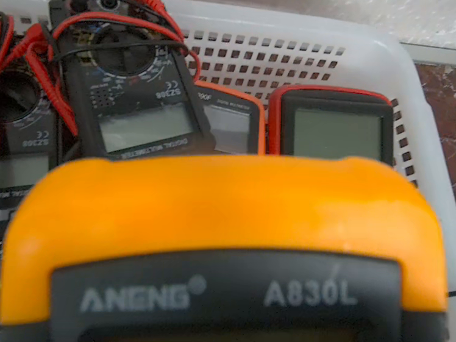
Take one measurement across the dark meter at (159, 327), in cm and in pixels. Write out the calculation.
True size ≈ 6.6 cm
Edge pixels: (1, 328), (444, 327)
Apparent size = √((444 - 1)² + (328 - 327)²) = 443 px
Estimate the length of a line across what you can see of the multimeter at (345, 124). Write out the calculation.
True size ≈ 8.6 cm
Edge pixels: (268, 116), (393, 129)
Apparent size = √((393 - 268)² + (129 - 116)²) = 126 px
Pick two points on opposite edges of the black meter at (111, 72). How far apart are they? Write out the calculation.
True size ≈ 6.4 cm
Edge pixels: (66, 85), (182, 54)
Apparent size = √((182 - 66)² + (85 - 54)²) = 120 px
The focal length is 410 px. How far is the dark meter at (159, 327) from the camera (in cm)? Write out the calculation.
Depth = focal length × true size / apparent size = 410 × 6.6 / 443 = 6.1 cm
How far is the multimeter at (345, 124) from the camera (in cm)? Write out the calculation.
Depth = focal length × true size / apparent size = 410 × 8.6 / 126 = 28.0 cm
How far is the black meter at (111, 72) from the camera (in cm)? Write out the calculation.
Depth = focal length × true size / apparent size = 410 × 6.4 / 120 = 21.9 cm
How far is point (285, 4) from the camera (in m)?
0.434
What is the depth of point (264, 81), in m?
0.351
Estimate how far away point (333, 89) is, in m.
0.283
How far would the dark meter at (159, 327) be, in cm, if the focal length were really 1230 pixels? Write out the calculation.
Depth = focal length × true size / apparent size = 1230 × 6.6 / 443 = 18.3 cm
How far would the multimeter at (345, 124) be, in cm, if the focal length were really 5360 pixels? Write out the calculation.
Depth = focal length × true size / apparent size = 5360 × 8.6 / 126 = 365.8 cm
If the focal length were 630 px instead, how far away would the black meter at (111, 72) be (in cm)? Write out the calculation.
Depth = focal length × true size / apparent size = 630 × 6.4 / 120 = 33.6 cm
